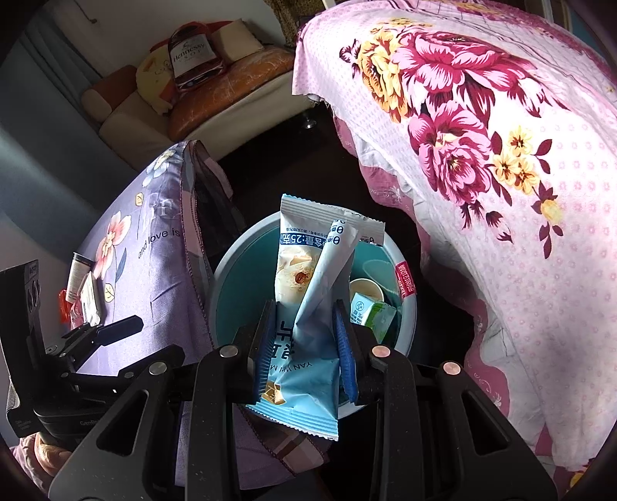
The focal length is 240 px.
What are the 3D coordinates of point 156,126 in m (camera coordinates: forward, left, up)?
(0.800, 0.656, 0.541)

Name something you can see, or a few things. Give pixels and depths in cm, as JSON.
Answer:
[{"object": "bin", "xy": [231, 270], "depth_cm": 28.9}, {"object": "sofa", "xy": [193, 96], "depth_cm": 86.2}, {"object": "light-blue snack wrapper", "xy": [305, 270], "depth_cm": 12.4}]

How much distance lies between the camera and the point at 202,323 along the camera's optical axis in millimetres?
229

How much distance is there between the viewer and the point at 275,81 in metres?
0.784

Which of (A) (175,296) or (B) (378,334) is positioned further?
(B) (378,334)

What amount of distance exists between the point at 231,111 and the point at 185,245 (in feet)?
2.587

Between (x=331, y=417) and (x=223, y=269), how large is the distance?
23.2cm

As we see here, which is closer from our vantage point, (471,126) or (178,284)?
(471,126)

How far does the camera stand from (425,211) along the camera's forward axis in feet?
1.075

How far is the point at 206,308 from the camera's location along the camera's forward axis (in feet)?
0.853

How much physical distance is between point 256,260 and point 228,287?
51 millimetres

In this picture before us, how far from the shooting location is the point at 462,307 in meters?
0.357

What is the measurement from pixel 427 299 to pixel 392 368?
19.67 inches

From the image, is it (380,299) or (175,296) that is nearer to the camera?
(175,296)

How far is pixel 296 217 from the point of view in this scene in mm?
134

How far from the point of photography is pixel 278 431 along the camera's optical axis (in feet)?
0.645

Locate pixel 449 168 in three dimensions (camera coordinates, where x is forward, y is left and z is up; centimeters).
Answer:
(19.7, -14.6, 8.1)

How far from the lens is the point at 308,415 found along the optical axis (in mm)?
85
